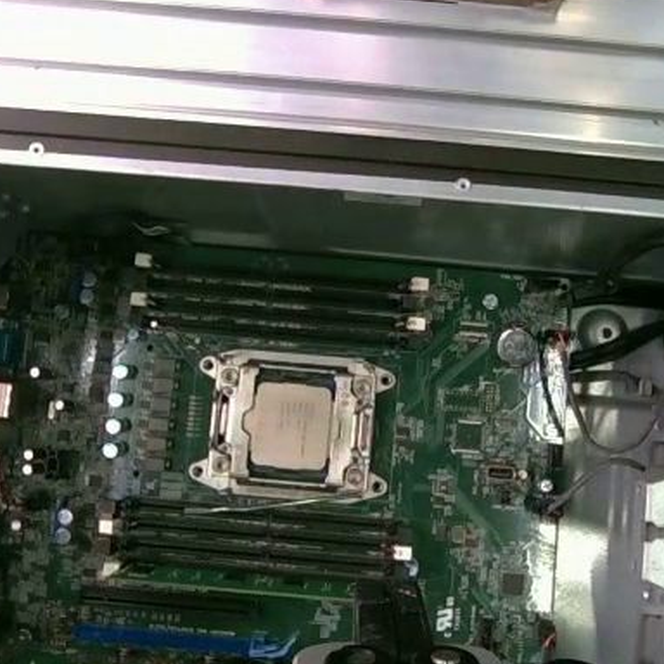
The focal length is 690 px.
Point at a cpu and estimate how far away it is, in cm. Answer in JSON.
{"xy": [287, 424], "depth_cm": 35.2}
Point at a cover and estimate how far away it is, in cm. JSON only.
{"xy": [351, 424], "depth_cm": 35.3}
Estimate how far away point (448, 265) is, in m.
0.37
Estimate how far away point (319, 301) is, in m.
0.36
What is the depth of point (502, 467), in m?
0.36
